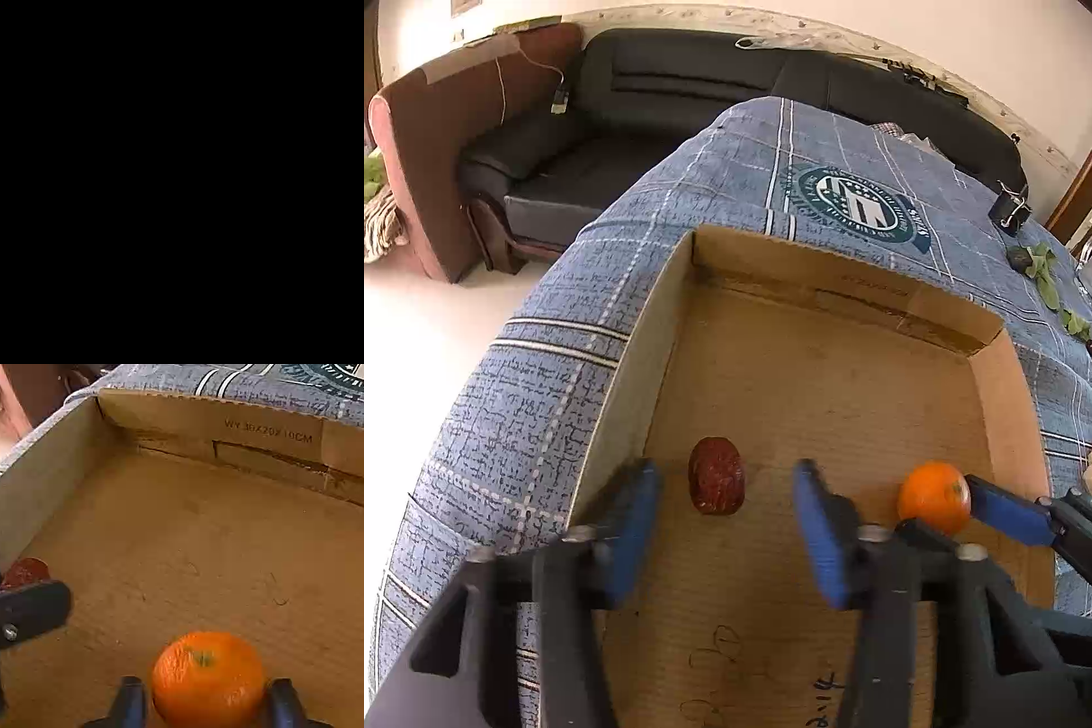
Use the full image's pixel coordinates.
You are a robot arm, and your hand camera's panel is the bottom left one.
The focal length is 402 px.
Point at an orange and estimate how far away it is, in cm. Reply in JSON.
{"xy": [208, 686], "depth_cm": 10.7}
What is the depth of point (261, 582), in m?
0.158
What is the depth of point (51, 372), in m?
1.225
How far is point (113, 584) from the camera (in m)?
0.168
